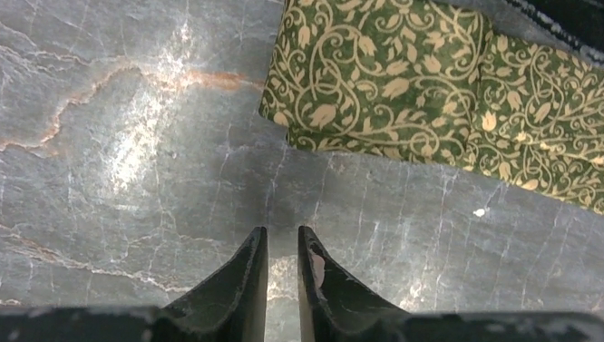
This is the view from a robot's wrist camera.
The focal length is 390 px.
Of the spot at pixel (200, 80) and the spot at pixel (475, 205), which sits deeper in the scene?
the spot at pixel (475, 205)

Quick check: how far is the spot at pixel (200, 80) from the spot at pixel (475, 205)?
about 12.2 cm

is the spot at pixel (400, 139) further away than 7 cm from cam
Reply YES or NO.
YES

dist the spot at pixel (154, 178) to the spot at pixel (400, 139)?
about 9.0 cm

What is the depth value of the spot at pixel (318, 173)?
about 15.4 cm

